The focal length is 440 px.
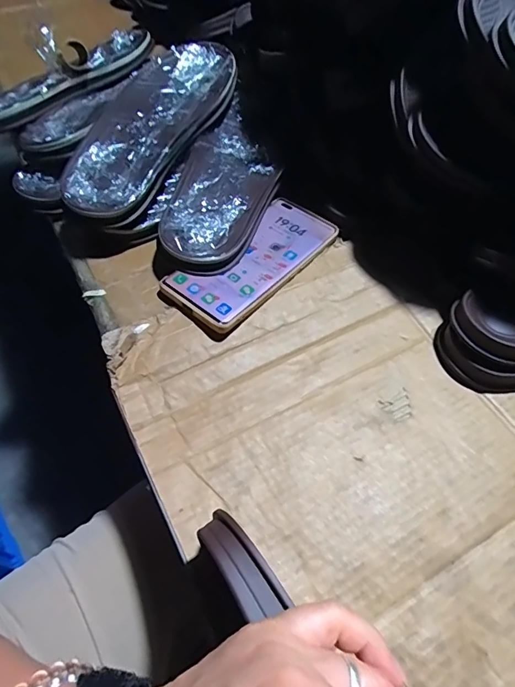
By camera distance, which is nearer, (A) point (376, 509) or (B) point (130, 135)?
(A) point (376, 509)

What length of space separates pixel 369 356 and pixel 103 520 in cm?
29.7

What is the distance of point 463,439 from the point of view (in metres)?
0.32

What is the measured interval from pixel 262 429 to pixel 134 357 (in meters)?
0.11

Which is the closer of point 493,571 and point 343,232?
point 493,571

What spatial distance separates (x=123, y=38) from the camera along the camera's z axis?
568 mm

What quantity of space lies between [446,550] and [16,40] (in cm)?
82.4

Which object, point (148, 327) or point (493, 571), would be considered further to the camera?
point (148, 327)

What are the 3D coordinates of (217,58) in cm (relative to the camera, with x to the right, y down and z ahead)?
(-4.3, -30.7, 46.9)

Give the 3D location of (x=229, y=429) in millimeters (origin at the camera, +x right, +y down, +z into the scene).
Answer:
(-21, 63, 322)

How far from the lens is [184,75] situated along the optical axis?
46.2 cm

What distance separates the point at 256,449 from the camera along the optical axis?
0.31 m

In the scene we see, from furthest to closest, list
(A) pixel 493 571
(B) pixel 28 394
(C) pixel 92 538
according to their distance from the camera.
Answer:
(B) pixel 28 394 > (C) pixel 92 538 > (A) pixel 493 571

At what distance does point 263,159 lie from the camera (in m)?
0.45

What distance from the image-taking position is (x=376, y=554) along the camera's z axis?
0.28 metres

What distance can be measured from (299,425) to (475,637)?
16.3 cm

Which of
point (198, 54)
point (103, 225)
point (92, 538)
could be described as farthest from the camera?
point (198, 54)

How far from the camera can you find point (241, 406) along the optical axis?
333 millimetres

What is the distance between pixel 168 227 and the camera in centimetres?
36.9

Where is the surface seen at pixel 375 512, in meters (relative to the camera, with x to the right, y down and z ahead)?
(0.078, 0.112, 0.288)

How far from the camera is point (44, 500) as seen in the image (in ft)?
3.50

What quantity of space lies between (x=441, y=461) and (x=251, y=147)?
1.165 ft

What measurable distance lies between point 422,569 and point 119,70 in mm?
606
